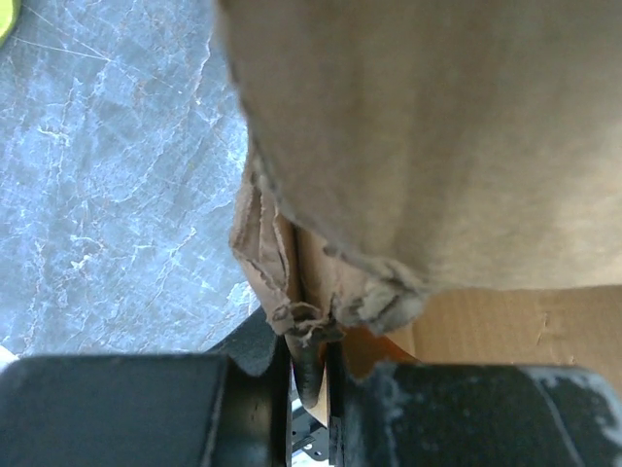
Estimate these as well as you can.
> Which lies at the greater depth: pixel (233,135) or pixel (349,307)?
pixel (233,135)
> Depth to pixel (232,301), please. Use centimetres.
34.2
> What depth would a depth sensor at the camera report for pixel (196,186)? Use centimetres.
30.0
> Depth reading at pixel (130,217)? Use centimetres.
30.9
